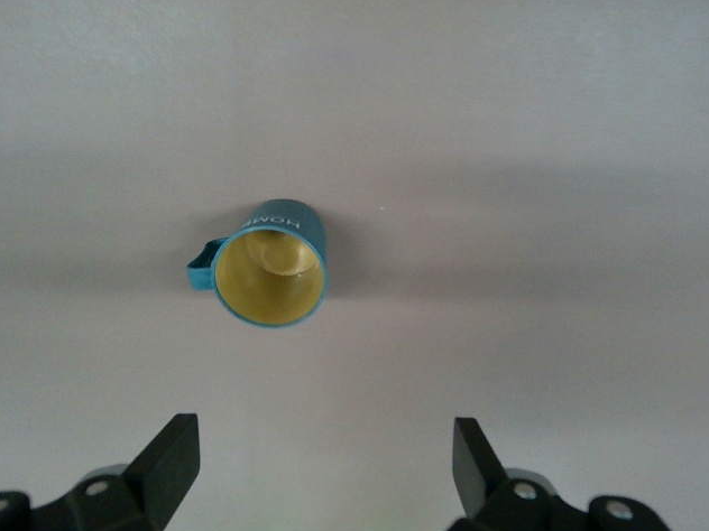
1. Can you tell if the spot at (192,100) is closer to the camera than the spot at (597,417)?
yes
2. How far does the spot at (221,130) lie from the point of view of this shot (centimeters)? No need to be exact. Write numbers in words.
thirty-six centimetres
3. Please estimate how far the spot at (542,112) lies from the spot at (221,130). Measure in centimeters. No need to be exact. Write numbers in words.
twenty-seven centimetres
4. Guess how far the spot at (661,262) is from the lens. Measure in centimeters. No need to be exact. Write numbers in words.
forty-two centimetres
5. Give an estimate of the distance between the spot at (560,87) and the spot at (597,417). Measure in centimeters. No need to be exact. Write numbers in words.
thirty-seven centimetres
